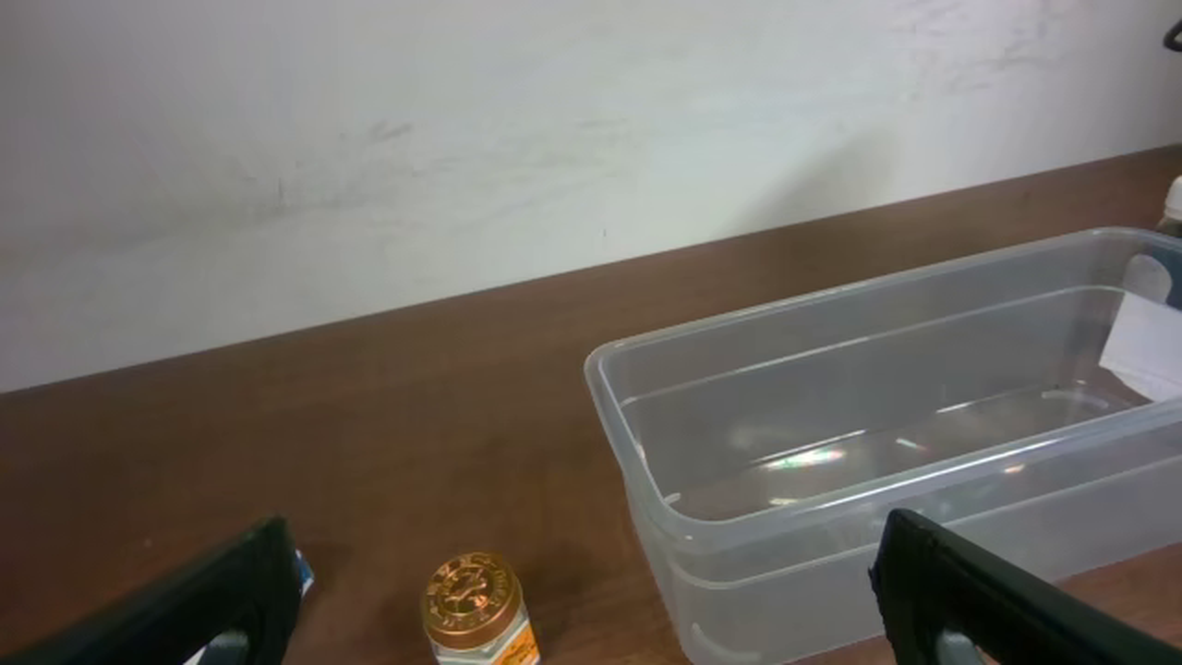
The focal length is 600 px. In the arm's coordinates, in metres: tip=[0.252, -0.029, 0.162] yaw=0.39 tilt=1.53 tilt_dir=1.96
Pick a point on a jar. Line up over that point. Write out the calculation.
Jar: at (477, 628)
Going straight down, the gripper lands: below the picture
Gap right in the picture ~ -0.061 m
Gap up in the picture ~ 0.078 m
Picture right, in the arm's axes = (cos(yaw), sin(yaw)) = (cos(0.39), sin(0.39)) = (0.925, 0.380)
Picture up, in the arm's axes = (-sin(yaw), cos(yaw)) = (-0.380, 0.925)
Move = gap right * picture right + gap up * picture up = -0.061 * (0.925, 0.380) + 0.078 * (-0.380, 0.925) = (-0.086, 0.049) m
New position = tip + move = (0.252, -0.029) + (-0.086, 0.049) = (0.166, 0.020) m
Distance to move = sqrt((-0.086)**2 + 0.049**2) = 0.099 m
Lined up before the move (within 0.02 m)? 0.099 >= 0.02, so no
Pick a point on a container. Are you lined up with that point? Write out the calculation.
Container: at (953, 388)
Going straight down, the gripper lands: below the picture
Gap right in the picture ~ 0.199 m
Gap up in the picture ~ 0.231 m
Picture right, in the arm's axes = (cos(yaw), sin(yaw)) = (cos(0.39), sin(0.39)) = (0.925, 0.380)
Picture up, in the arm's axes = (-sin(yaw), cos(yaw)) = (-0.380, 0.925)
Move = gap right * picture right + gap up * picture up = 0.199 * (0.925, 0.380) + 0.231 * (-0.380, 0.925) = (0.096, 0.289) m
New position = tip + move = (0.252, -0.029) + (0.096, 0.289) = (0.348, 0.260) m
Distance to move = sqrt(0.096**2 + 0.289**2) = 0.305 m
Lined up (within 0.02 m)? 0.305 >= 0.02, so no
